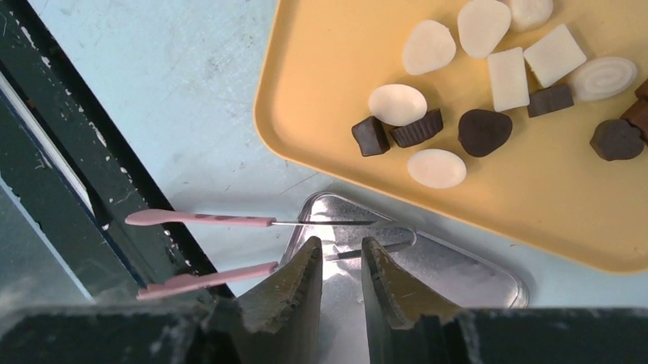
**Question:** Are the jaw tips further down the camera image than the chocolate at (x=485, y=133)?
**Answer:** yes

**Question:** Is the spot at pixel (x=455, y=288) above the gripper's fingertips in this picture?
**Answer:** no

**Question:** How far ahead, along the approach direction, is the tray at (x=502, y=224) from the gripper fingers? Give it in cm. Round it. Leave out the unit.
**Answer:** 7

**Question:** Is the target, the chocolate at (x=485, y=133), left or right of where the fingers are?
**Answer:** right

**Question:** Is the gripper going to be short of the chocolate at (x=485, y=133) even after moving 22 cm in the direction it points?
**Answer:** no

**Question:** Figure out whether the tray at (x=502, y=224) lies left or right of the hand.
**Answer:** right

